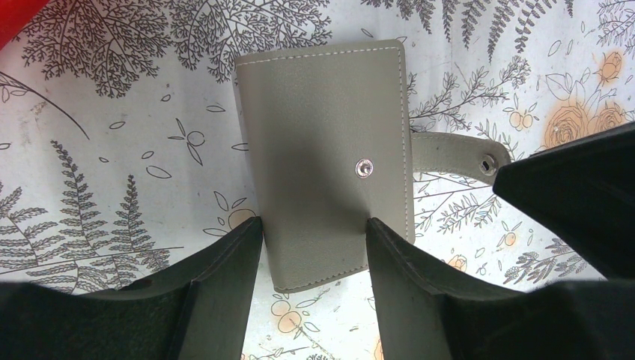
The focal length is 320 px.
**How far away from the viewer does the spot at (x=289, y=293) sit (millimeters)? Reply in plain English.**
Measured from the camera, the spot at (x=289, y=293) is 150 mm away.

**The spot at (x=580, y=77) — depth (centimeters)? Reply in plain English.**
Looking through the camera, the spot at (x=580, y=77) is about 21 cm away.

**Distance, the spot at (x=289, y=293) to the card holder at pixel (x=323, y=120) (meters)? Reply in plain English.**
A straight line from the spot at (x=289, y=293) to the card holder at pixel (x=323, y=120) would be 0.08 m long.

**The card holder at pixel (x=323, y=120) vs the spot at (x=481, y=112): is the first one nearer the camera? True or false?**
True.

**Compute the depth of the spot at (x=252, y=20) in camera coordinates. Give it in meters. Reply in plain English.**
Seen from the camera, the spot at (x=252, y=20) lies at a depth of 0.13 m.

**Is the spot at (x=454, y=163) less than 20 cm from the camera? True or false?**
True.

